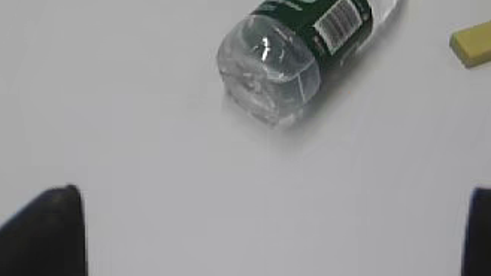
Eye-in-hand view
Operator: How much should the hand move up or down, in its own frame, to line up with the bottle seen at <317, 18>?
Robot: For the arm to point straight at the bottle seen at <317, 18>, its up/down shift in gripper coordinates is 58 mm down.
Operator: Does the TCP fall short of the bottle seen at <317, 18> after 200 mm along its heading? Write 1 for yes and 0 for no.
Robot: 1
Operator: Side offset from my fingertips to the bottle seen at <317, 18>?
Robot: The sideways correction needed to align the end effector with the bottle seen at <317, 18> is 29 mm to the right.
